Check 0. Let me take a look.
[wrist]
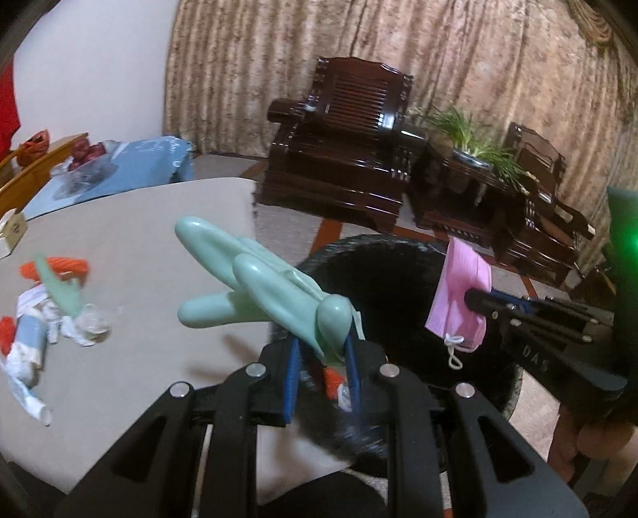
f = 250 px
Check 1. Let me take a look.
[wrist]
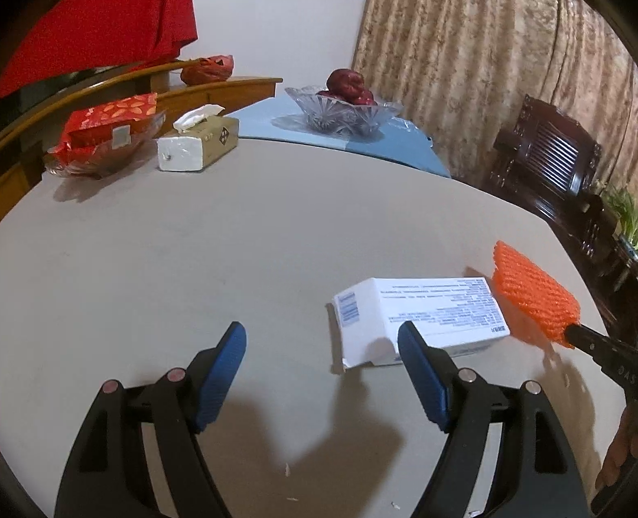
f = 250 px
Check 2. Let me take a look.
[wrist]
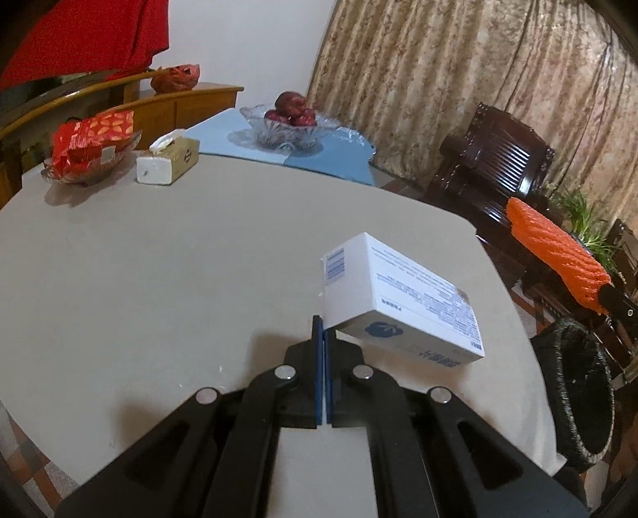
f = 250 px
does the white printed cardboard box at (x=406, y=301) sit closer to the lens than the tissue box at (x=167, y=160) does Yes.
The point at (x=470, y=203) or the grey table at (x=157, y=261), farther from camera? The point at (x=470, y=203).
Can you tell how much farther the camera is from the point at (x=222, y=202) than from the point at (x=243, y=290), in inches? 4.4 inches.
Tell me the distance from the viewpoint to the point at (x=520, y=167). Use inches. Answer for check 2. 51.5 inches.
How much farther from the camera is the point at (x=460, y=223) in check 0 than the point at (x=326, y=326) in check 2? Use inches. 54.3 inches.
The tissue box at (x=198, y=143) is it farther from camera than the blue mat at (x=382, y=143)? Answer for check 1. No.
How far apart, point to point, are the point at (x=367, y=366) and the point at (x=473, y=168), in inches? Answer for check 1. 85.8 inches.
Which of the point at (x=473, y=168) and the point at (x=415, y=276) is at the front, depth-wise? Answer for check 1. The point at (x=415, y=276).
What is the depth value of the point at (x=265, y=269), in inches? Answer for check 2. 11.7 inches.
